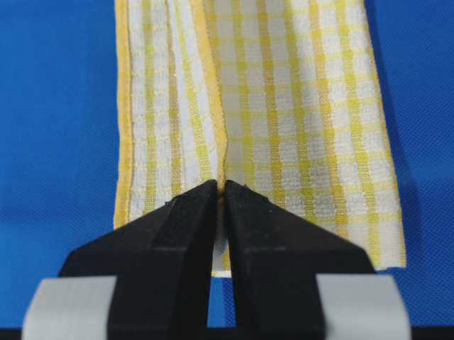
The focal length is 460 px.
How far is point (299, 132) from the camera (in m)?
0.206
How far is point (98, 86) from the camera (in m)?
0.233
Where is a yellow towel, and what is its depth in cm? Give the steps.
Location: (272, 77)
Edges: (120, 134), (386, 134)
Size in the image = 386 - 120 = 266 px
True size ≈ 11.9 cm
Depth = focal length × true size / size in the image = 460 × 11.9 / 266 = 20.6 cm
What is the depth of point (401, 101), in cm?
20.6
